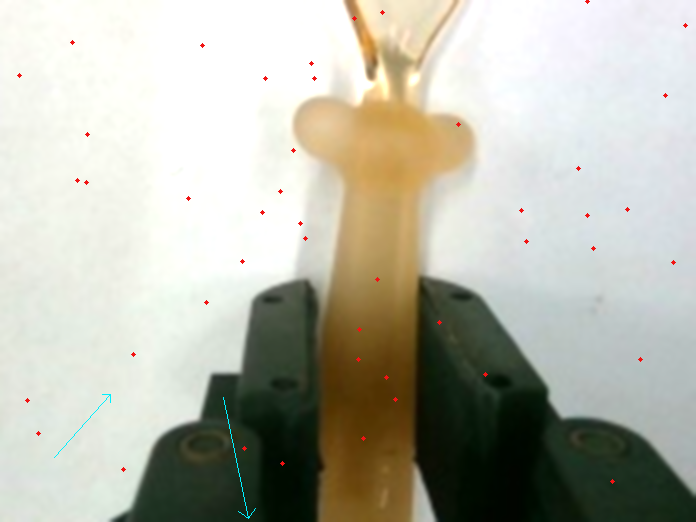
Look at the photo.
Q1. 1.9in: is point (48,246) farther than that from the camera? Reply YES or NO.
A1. YES

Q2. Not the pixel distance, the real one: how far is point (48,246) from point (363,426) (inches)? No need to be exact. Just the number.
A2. 2

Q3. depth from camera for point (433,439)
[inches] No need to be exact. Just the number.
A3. 3

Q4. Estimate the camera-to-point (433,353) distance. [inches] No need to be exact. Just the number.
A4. 3

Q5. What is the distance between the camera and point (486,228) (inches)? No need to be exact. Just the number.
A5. 4

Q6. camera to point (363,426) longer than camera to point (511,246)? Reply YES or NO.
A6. NO

